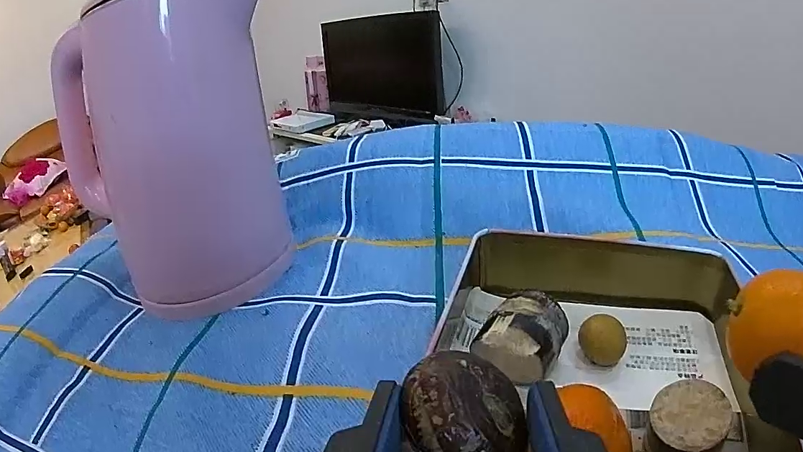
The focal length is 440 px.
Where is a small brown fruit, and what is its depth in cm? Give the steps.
Location: (602, 339)
Edge pixels: (595, 313), (610, 368)
Size in the image = √((610 − 595)² + (368 − 313)²) = 57 px
Physical size ≈ 2.9 cm
Depth = focal length × physical size / size in the image = 440 × 2.9 / 57 = 22.4 cm
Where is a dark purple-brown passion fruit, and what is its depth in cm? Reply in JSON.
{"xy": [463, 429], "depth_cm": 10.3}
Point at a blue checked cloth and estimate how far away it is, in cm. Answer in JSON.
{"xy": [98, 396], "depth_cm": 18.8}
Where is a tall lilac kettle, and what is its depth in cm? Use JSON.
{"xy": [177, 137], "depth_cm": 21.3}
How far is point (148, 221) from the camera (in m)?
0.228
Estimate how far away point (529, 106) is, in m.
1.593
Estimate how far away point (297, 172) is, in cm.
38.4
